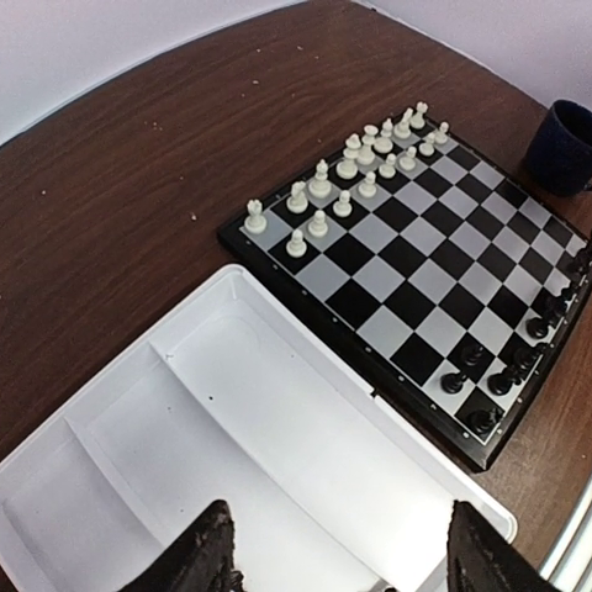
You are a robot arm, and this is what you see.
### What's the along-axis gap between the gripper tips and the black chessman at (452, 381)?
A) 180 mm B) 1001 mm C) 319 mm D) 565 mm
A) 180 mm

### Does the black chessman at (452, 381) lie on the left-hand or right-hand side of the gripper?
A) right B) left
A) right

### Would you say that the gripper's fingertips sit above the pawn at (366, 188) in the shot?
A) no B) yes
A) no

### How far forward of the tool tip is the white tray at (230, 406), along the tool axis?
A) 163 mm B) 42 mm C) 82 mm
A) 163 mm

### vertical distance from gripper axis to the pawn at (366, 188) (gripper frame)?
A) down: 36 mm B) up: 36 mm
B) up: 36 mm

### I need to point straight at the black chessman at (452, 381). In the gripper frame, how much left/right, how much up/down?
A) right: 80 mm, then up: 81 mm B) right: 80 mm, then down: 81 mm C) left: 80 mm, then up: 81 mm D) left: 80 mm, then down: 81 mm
B) right: 80 mm, then down: 81 mm

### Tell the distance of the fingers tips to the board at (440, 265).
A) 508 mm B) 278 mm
B) 278 mm

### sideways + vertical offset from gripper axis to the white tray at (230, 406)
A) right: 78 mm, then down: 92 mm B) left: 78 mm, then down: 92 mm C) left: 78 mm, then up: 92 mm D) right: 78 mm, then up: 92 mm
B) left: 78 mm, then down: 92 mm

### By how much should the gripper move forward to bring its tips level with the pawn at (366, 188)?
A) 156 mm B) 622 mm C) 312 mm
C) 312 mm

